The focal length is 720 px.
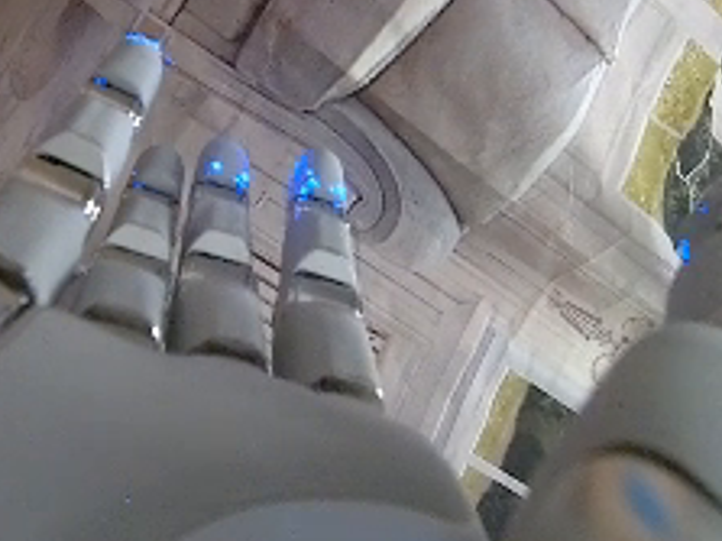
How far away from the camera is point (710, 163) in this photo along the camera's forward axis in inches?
29.37

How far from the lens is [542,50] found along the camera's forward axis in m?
0.580

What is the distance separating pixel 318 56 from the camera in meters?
0.540

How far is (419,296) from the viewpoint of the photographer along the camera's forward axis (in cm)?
66.5

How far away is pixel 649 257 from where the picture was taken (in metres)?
0.664

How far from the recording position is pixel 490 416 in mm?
700

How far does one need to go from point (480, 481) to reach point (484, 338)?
0.121 meters

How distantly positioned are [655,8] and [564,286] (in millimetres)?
244

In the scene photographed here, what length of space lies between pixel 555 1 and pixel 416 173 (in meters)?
0.171

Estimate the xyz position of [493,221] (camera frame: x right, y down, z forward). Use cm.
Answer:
(11.4, -4.2, 64.6)

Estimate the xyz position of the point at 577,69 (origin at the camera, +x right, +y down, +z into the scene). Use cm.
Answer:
(17.6, -15.5, 59.7)

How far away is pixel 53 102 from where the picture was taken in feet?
1.707

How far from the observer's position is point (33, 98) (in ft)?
1.696

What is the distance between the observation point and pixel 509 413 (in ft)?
2.325

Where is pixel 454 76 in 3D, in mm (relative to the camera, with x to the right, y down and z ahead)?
(72, -144, 568)
